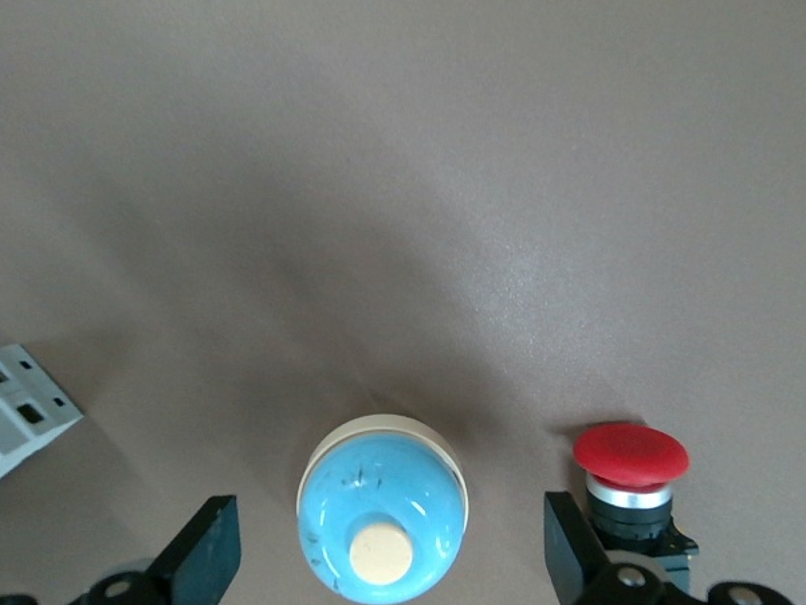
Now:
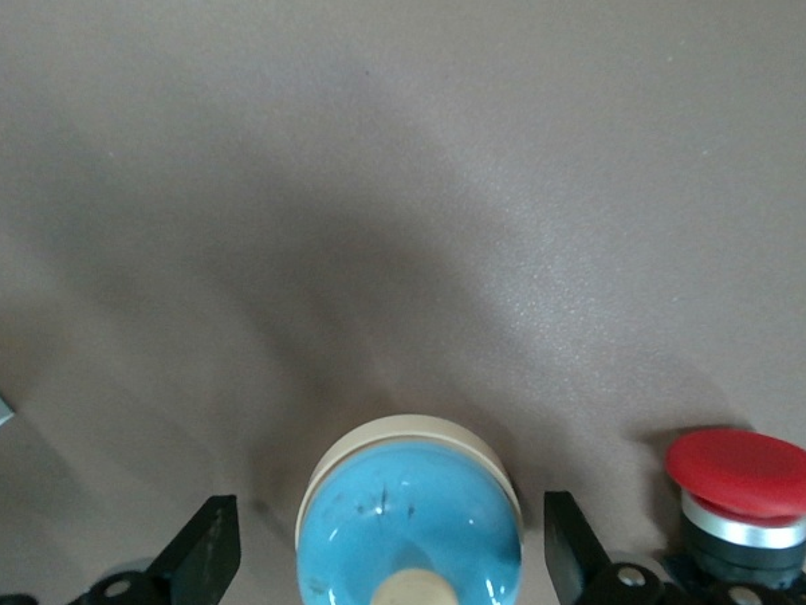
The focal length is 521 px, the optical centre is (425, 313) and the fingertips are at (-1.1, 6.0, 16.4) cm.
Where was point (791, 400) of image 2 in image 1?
[673, 400]
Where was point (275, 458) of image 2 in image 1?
[284, 445]
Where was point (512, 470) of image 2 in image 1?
[460, 455]
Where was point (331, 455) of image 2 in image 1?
[324, 444]
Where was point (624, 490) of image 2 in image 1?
[546, 471]
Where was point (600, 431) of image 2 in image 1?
[528, 425]
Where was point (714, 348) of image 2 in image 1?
[613, 360]
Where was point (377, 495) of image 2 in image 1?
[355, 472]
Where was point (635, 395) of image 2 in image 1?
[554, 397]
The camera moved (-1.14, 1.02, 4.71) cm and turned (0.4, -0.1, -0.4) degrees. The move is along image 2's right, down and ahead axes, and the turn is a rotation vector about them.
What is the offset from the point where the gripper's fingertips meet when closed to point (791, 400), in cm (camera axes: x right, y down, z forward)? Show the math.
In image 1: (673, 400)
Lens distortion: small
With the camera's turn undone = (673, 400) rotated by (-0.4, 0.1, 0.4) degrees = (674, 406)
Shift in x = 674 - 791 = -117 px
Pixels from centre = 674 - 425 = 249 px
Depth = (focal length * move right - pixels from centre * move ahead) / shift = (521 * (-1.14) - 249 * 4.71) / (-117) = (-593.94 - 1172.79) / (-117) = -1766.73 / (-117) = 15.1 cm
Right of the camera: about 10.8 cm
Down from the camera: about 2.5 cm
From the fingertips = (right, down, depth) - fingertips = (10.8, 2.5, 15.1) - (-1.1, 6.0, 16.4) = (11.9, -3.5, -1.3) cm
Between the fingers? no
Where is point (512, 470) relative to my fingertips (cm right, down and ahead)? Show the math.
In image 1: (460, 455)
Lens distortion: small
With the camera's turn undone = (460, 455) rotated by (-0.4, 0.1, 0.4) degrees = (460, 459)
Shift in x = 460 - 512 = -52 px
Pixels from centre = 460 - 425 = 35 px
Depth = (focal length * move right - pixels from centre * move ahead) / shift = (521 * (-1.14) - 35 * 4.71) / (-52) = (-593.94 - 164.85) / (-52) = -758.79 / (-52) = 14.6 cm
Right of the camera = (x - centre x) * depth / focal length = (512 - 425) * 14.6 / 521 = 2.4 cm
Down from the camera = (y - centre y) * depth / focal length = (470 - 313) * 14.6 / 521 = 4.4 cm
From the fingertips = (right, down, depth) - fingertips = (2.4, 4.4, 14.6) - (-1.1, 6.0, 16.4) = (3.5, -1.6, -1.8) cm
Between the fingers? maybe
